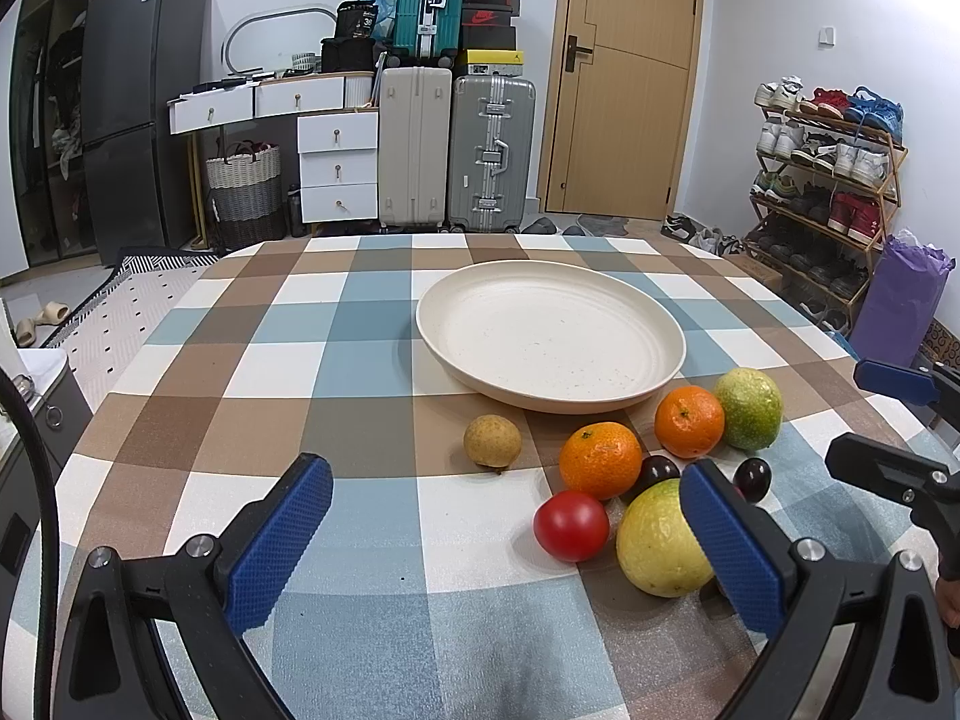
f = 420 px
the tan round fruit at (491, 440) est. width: 1.1 in
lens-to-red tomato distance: 5.8 in
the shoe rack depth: 50.8 in
